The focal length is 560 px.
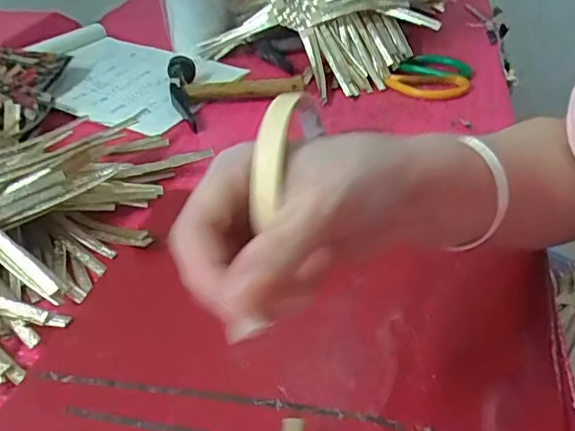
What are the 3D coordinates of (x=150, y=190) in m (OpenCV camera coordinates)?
(-0.125, -0.023, 0.509)

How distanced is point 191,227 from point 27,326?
0.780ft

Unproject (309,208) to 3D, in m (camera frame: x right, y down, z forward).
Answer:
(0.008, -0.002, 0.191)

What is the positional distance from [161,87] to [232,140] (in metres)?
0.14

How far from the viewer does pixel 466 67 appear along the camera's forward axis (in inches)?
26.68

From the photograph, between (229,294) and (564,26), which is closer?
(229,294)

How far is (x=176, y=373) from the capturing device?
334 millimetres

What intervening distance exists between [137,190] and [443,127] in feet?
1.06

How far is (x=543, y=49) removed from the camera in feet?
4.83

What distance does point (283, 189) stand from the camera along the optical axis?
0.20m

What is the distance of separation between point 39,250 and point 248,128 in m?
0.27

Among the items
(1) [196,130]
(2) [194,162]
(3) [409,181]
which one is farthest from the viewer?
(1) [196,130]

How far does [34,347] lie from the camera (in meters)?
0.37

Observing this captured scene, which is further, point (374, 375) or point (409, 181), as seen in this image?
point (374, 375)

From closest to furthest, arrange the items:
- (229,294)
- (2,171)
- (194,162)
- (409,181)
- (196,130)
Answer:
(229,294) < (409,181) < (2,171) < (194,162) < (196,130)

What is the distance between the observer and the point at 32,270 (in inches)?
15.75

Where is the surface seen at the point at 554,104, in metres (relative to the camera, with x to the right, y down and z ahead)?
(0.731, -0.304, 1.529)

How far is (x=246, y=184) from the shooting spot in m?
0.21

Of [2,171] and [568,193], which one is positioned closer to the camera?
[568,193]

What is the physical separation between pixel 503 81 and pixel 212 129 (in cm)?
35.9

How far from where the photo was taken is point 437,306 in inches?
14.57

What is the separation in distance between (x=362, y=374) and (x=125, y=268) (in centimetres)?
19.3

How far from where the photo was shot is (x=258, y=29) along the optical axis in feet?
2.33
